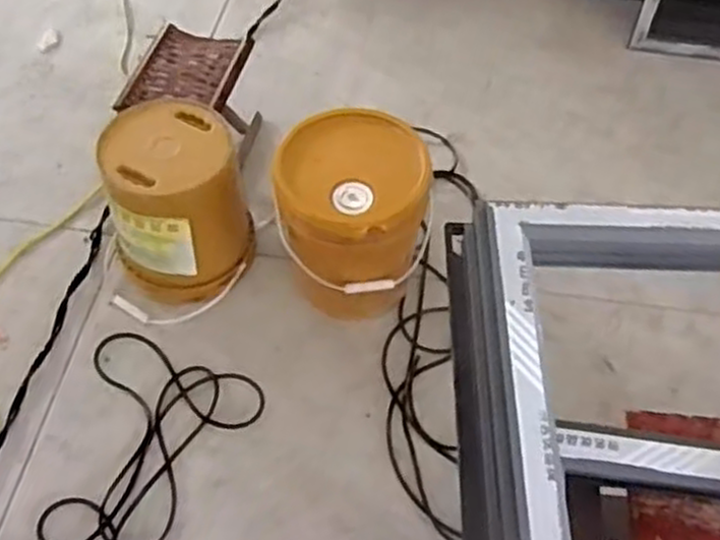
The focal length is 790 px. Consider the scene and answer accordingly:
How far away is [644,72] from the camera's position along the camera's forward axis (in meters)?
2.325

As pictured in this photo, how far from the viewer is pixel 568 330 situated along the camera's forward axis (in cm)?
170.9

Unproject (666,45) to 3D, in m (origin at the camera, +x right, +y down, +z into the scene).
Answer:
(0.909, -0.666, 2.338)

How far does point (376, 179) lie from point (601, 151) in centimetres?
82.9

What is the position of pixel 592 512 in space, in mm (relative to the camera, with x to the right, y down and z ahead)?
(227, 237, 771)

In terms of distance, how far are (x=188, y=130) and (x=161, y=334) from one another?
1.456 feet

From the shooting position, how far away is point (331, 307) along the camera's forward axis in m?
1.734

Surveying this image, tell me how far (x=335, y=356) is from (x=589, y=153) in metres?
0.906

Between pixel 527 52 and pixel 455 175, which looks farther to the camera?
pixel 527 52

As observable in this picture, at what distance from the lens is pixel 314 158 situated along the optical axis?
1531mm

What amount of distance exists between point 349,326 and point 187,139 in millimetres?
524

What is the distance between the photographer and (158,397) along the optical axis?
162.7 cm

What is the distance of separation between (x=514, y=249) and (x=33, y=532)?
1.152 m

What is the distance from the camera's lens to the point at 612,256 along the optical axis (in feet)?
2.593

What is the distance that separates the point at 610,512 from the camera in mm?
768

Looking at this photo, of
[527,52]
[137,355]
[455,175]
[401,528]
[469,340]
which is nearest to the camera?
[469,340]

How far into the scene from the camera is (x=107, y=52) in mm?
2311

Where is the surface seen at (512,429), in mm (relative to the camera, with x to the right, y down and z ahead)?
(124, 130, 643)

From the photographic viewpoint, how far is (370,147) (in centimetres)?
152.3

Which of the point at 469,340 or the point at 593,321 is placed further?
the point at 593,321

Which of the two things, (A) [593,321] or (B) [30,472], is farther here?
(A) [593,321]

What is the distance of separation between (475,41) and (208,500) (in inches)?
59.90

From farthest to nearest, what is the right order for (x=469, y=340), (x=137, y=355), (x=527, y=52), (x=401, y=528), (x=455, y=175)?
1. (x=527, y=52)
2. (x=455, y=175)
3. (x=137, y=355)
4. (x=401, y=528)
5. (x=469, y=340)
